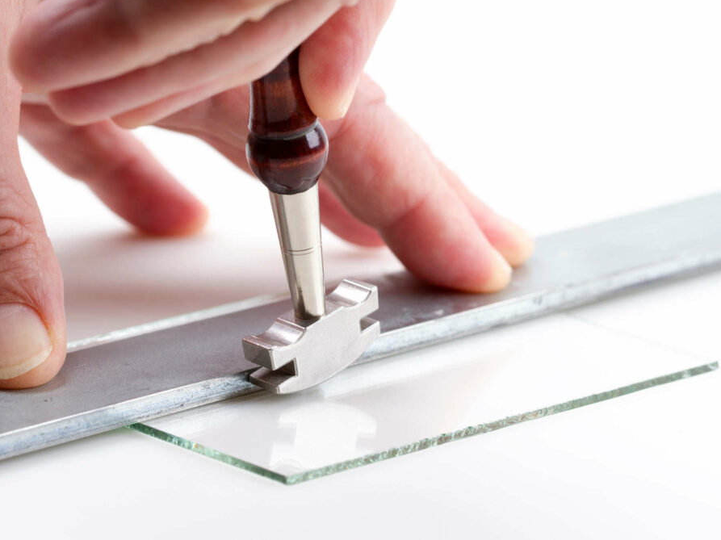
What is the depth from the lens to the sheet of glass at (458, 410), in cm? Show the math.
Edge pixels: (134, 428), (715, 362)
True span parallel to the image plane ~ 11.0 cm
Span in the image = sqrt((715 - 134)**2 + (428 - 362)**2) = 585 px
Focal length ~ 2220 px
Distance = focal length * true span / span in the image = 2220 * 11.0 / 585 = 41.7 cm
